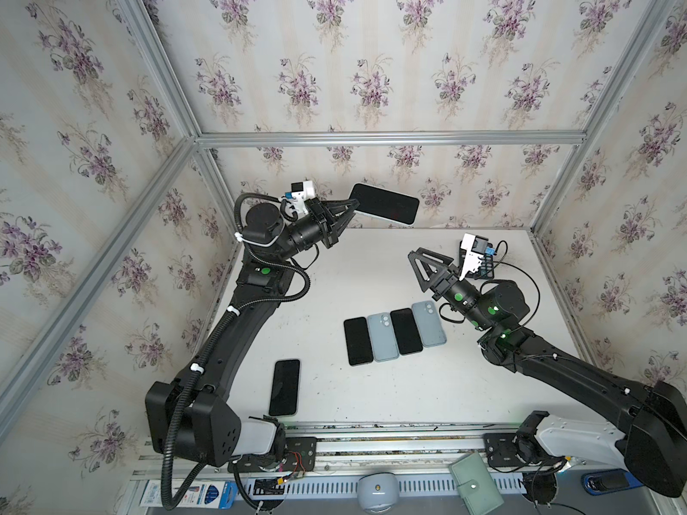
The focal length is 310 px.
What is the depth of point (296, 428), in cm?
80.3
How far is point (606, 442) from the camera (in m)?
0.50
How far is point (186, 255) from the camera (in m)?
0.95
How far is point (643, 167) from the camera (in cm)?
81.6
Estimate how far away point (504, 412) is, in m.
0.81
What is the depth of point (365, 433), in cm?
79.4
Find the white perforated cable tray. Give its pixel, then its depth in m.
(429, 484), 0.710 m
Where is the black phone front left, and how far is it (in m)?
(284, 401), 0.807 m
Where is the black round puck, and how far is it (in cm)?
(541, 485), 72.0 cm
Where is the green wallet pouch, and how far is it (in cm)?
(472, 477), 70.8 cm
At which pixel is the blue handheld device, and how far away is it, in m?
(602, 483), 0.664 m
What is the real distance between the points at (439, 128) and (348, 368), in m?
0.79
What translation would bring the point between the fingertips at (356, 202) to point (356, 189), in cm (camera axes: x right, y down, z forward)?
-0.3, -3.3, 2.1
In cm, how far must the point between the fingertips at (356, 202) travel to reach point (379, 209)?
5.1
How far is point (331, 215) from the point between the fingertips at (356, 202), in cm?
7.1
